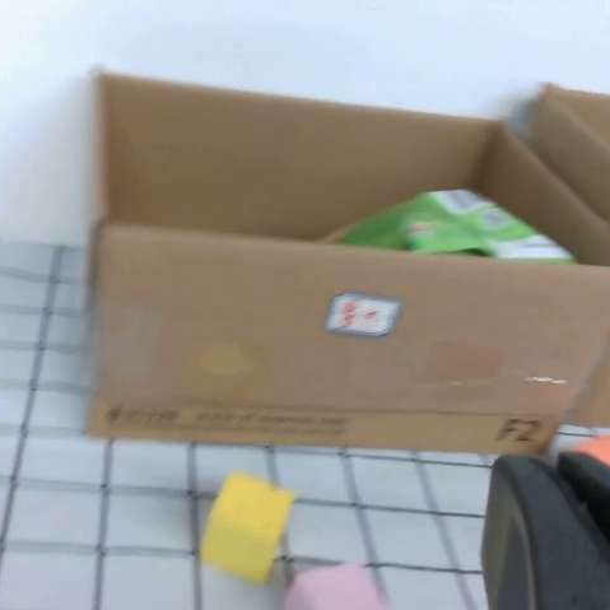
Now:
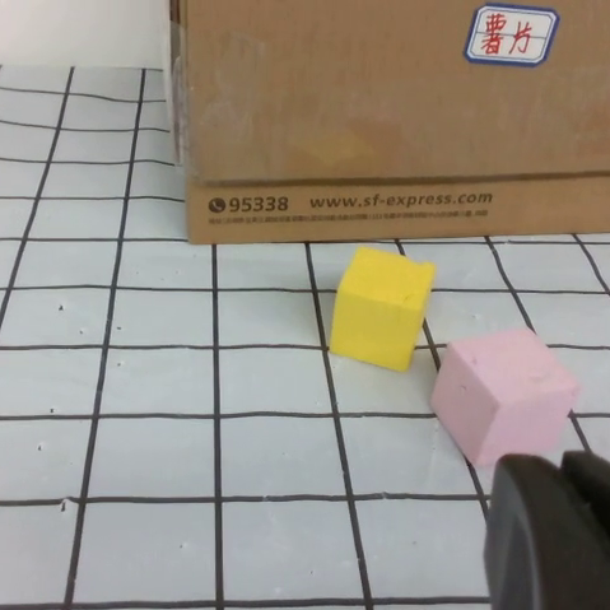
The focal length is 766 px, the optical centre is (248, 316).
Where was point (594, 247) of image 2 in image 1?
[427, 466]
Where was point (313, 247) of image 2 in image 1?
[198, 448]
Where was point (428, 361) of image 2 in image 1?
[282, 577]
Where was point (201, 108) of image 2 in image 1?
[111, 342]
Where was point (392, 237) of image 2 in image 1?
[266, 442]
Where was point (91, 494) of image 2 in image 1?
out of view
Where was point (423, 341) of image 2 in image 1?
[280, 554]
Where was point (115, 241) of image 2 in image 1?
[19, 428]
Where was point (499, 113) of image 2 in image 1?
[355, 364]
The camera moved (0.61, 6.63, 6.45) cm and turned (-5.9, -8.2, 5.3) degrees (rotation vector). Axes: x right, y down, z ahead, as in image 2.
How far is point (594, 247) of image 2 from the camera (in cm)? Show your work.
In image 1: (427, 466)
Lens distortion: small
Corrected for the turn = (427, 466) rotated by (5.9, 8.2, -5.3) degrees = (554, 368)
Parallax in y = 368 - 247 = 121 px
Pixels from centre = 368 - 316 = 52 px
Depth = (focal length × move down - pixels from centre × move ahead) / parallax = (766 × 6.63 - 52 × 6.45) / 121 = (5078.58 - 335.4) / 121 = 4743.18 / 121 = 39.2 cm
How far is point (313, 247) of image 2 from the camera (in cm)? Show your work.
In image 1: (198, 448)
Lens distortion: small
Corrected for the turn = (198, 448) rotated by (5.9, 8.2, -5.3) degrees = (316, 367)
Parallax in y = 367 - 247 = 120 px
Pixels from centre = 367 - 316 = 51 px
Depth = (focal length × move down - pixels from centre × move ahead) / parallax = (766 × 6.63 - 51 × 6.45) / 120 = (5078.58 - 328.95) / 120 = 4749.63 / 120 = 39.6 cm
